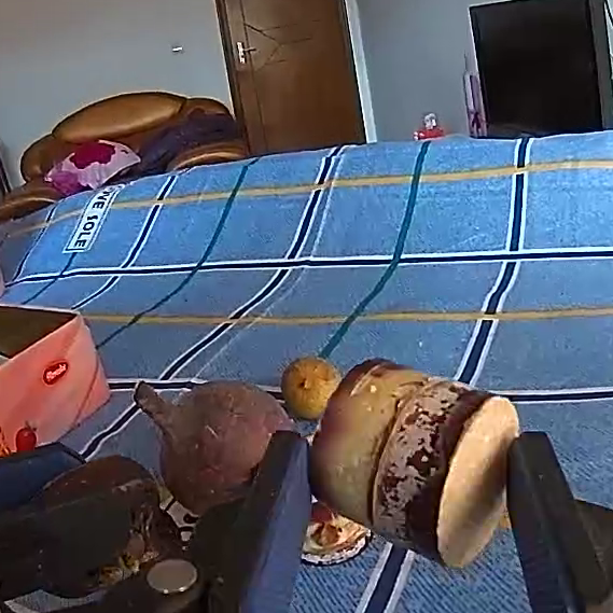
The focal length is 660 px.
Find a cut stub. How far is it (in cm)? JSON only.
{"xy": [441, 462], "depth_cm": 10.4}
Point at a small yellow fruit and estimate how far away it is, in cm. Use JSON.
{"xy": [309, 380], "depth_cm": 27.4}
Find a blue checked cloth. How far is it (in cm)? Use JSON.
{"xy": [585, 302], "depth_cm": 34.3}
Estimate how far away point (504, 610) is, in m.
0.17
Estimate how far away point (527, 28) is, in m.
1.82
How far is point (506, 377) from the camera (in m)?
0.29
